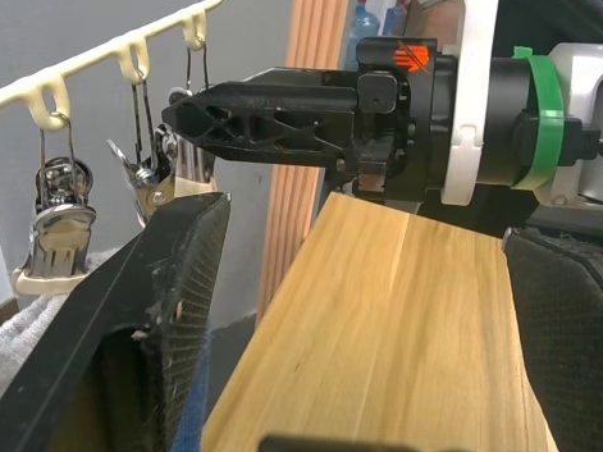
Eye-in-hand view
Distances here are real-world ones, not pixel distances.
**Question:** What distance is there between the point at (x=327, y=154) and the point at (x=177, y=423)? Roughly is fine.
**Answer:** Estimated: 4 inches.

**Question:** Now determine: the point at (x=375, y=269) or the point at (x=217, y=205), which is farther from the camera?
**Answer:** The point at (x=375, y=269) is farther.

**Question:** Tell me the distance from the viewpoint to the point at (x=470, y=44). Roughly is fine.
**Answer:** The depth is 6 inches.

